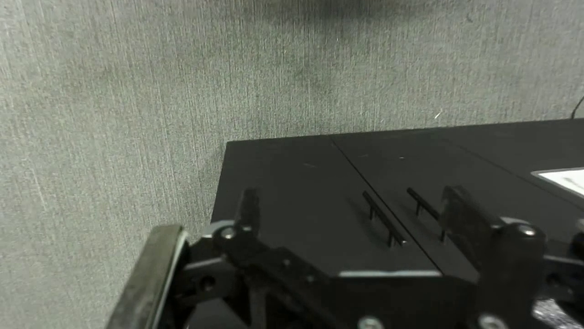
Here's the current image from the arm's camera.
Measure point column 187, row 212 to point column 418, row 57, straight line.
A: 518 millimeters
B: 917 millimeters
B
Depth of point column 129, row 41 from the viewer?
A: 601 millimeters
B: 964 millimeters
B
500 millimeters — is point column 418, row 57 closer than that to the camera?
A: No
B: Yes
A
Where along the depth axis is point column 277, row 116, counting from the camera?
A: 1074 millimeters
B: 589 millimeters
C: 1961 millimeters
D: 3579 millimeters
A
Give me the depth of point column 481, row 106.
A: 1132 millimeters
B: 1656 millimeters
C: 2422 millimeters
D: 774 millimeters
A
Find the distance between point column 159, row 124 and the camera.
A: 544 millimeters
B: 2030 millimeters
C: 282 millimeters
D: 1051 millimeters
D
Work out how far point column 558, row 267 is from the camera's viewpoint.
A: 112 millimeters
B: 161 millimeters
A
